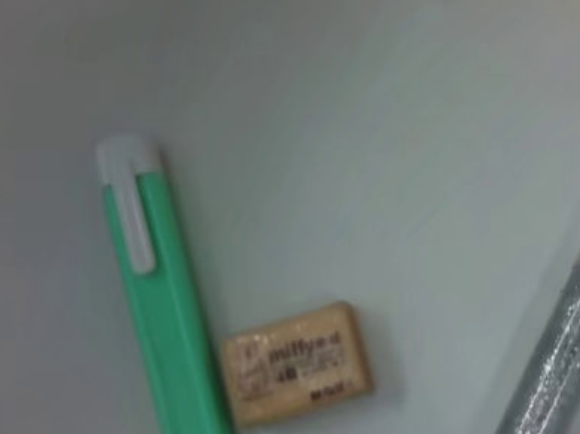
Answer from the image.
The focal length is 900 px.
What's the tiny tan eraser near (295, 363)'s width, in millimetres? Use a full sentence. The estimated width of the tiny tan eraser near (295, 363) is 22 mm.
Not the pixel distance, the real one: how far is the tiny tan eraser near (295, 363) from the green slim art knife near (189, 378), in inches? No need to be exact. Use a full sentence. The actual distance between the tiny tan eraser near (295, 363) and the green slim art knife near (189, 378) is close to 1 in.
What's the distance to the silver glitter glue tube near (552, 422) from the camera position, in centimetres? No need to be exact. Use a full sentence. In this image, the depth of the silver glitter glue tube near (552, 422) is roughly 21 cm.
